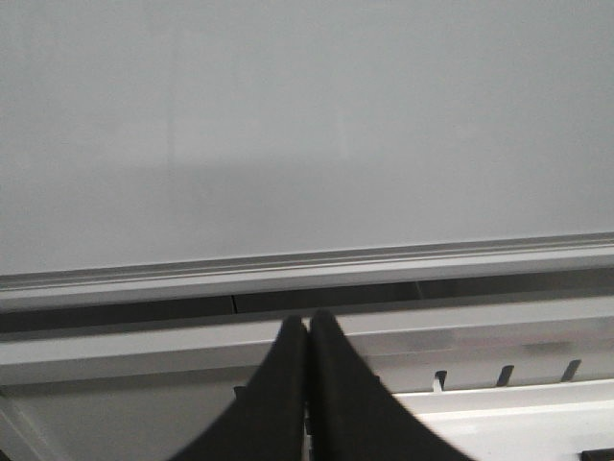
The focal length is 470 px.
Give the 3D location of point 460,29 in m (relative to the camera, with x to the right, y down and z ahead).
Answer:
(0.056, -0.071, 0.177)

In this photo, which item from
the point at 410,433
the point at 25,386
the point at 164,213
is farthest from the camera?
the point at 25,386

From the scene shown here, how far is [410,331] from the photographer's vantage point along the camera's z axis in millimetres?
239

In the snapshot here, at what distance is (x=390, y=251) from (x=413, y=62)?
3.08 inches

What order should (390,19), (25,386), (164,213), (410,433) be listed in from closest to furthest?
(410,433) < (390,19) < (164,213) < (25,386)

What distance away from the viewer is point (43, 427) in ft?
0.963

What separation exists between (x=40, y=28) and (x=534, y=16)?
176 millimetres

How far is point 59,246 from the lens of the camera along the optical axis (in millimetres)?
209

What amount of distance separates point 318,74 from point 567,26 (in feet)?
0.314

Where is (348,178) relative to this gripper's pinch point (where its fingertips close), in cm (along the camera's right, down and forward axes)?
(1.6, -5.0, 8.4)

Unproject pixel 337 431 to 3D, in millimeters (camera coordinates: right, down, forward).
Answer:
(4, 30, 67)

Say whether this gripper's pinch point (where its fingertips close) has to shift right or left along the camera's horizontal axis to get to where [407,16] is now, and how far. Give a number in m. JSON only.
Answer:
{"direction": "right", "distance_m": 0.035}

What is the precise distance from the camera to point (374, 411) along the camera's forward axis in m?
0.073

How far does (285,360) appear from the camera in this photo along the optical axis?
89 millimetres

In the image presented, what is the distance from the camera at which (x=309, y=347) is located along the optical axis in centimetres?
9.5

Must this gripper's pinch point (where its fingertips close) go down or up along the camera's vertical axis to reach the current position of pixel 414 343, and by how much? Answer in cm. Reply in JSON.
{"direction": "down", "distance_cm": 3.2}

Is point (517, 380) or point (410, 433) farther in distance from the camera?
point (517, 380)

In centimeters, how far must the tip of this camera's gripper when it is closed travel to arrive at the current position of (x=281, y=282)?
9.6

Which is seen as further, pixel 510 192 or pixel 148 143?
pixel 510 192

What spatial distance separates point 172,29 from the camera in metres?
0.163

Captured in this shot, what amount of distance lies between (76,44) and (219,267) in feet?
0.339

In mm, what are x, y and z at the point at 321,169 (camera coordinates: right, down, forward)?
(5, -21, 198)

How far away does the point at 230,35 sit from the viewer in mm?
166

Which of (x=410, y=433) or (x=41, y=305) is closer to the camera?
(x=410, y=433)

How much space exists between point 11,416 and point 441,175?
276mm

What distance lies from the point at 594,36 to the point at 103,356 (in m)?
0.263

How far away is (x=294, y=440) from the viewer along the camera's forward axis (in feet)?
0.212
